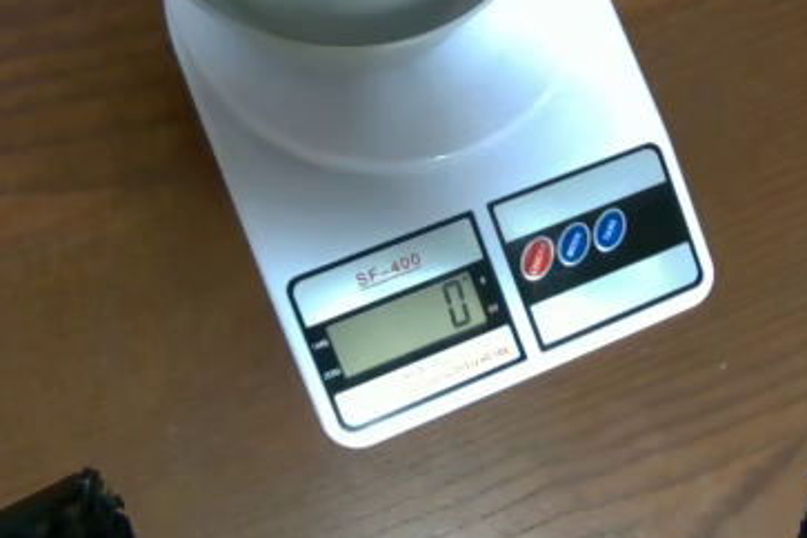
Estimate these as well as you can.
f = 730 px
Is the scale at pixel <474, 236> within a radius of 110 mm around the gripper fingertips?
no
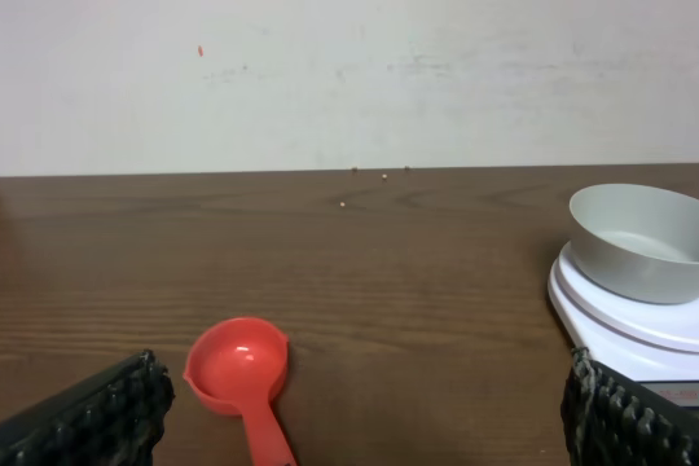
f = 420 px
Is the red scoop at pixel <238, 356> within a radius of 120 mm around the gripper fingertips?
no
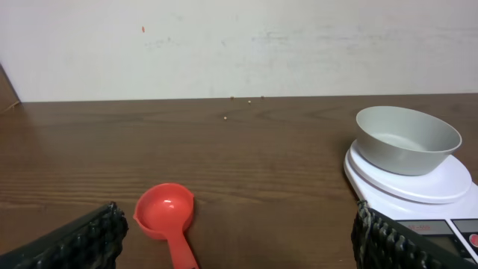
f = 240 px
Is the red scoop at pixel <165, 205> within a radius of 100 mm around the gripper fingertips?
no
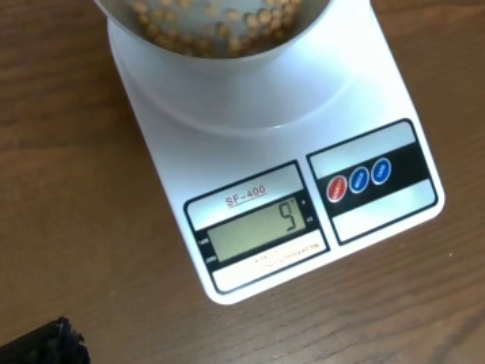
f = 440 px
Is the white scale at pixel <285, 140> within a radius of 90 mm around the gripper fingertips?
no
